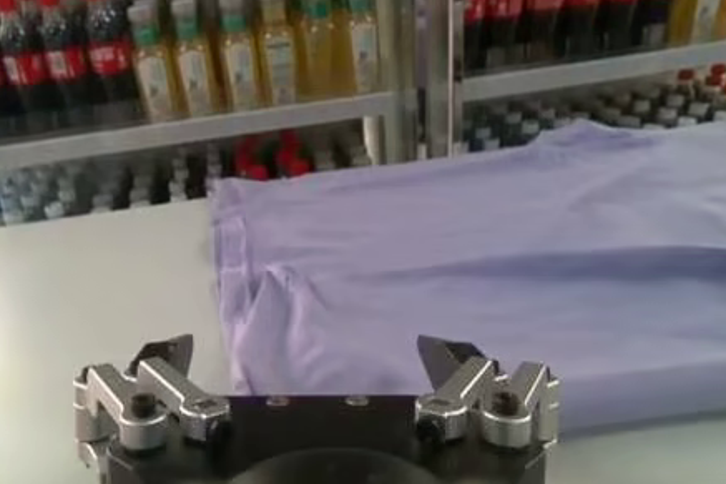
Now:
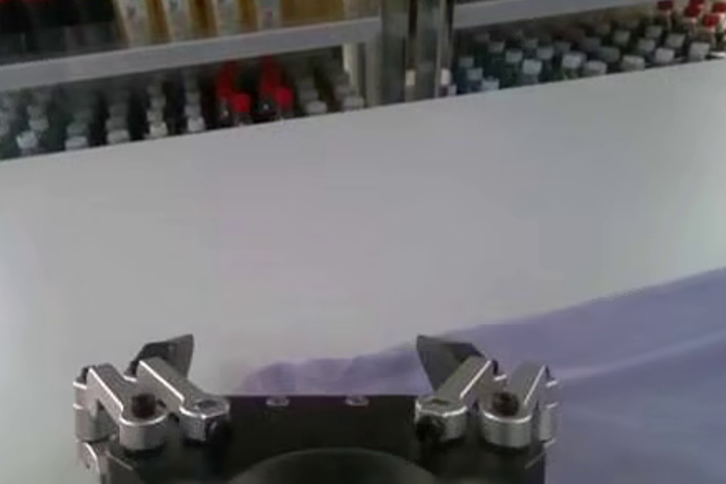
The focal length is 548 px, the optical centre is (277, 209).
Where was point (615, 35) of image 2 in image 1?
[635, 105]
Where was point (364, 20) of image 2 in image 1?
[377, 95]
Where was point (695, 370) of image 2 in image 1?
[650, 438]
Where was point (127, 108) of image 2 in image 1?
[151, 180]
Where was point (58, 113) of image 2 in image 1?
[86, 185]
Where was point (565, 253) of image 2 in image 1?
[530, 317]
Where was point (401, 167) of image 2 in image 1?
[379, 232]
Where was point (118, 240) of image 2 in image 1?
[99, 301]
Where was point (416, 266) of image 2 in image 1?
[377, 329]
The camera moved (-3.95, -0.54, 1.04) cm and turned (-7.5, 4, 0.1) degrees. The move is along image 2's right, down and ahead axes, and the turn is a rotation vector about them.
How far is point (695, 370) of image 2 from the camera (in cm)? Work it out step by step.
In image 1: (650, 438)
Lens distortion: small
Without the rotation = (650, 438) rotated by (7.5, -4, -0.1) degrees = (583, 349)
Shift in x = 583 - 695 = -112 px
Pixels from centre = 583 - 277 = 306 px
Depth = (focal length * move right - pixels from centre * move ahead) / shift = (548 * (-3.95) - 306 * 1.04) / (-112) = (-2164.6 - 318.24) / (-112) = -2482.84 / (-112) = 22.2 cm
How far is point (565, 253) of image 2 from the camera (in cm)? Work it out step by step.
In image 1: (530, 317)
Lens distortion: small
Without the rotation = (530, 317) rotated by (7.5, -4, -0.1) degrees = (481, 242)
Shift in x = 481 - 565 = -84 px
Pixels from centre = 481 - 277 = 204 px
Depth = (focal length * move right - pixels from centre * move ahead) / shift = (548 * (-3.95) - 204 * 1.04) / (-84) = (-2164.6 - 212.16) / (-84) = -2376.76 / (-84) = 28.3 cm
